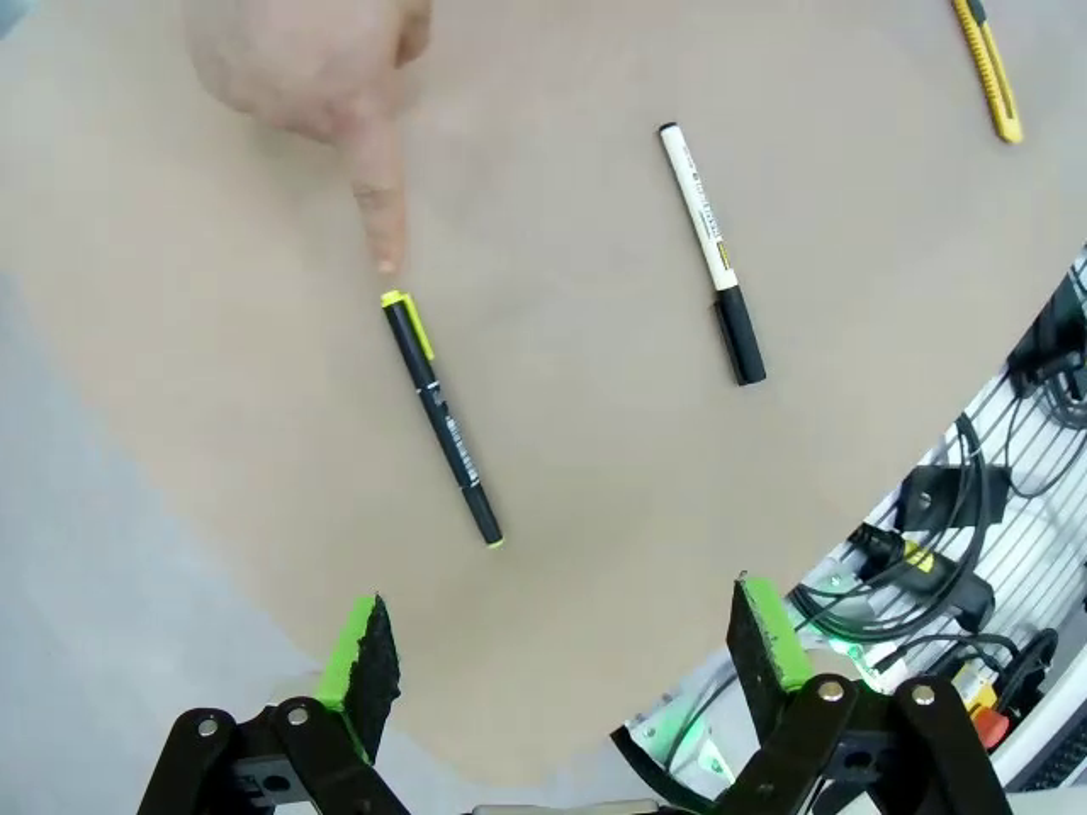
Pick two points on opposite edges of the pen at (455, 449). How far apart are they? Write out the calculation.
Real size ≈ 13.3 cm
Edge pixels: (392, 291), (494, 545)
Size in the image = √((494 − 392)² + (545 − 291)²) = 274 px
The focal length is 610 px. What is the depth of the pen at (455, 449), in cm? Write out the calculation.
Distance = focal length × real size ÷ size in the image = 610 × 13.3 ÷ 274 = 29.6 cm
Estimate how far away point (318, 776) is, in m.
0.078
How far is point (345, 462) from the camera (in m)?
0.294
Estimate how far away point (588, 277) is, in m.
0.293
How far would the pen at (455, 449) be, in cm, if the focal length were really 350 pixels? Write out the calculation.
Distance = focal length × real size ÷ size in the image = 350 × 13.3 ÷ 274 = 17.0 cm
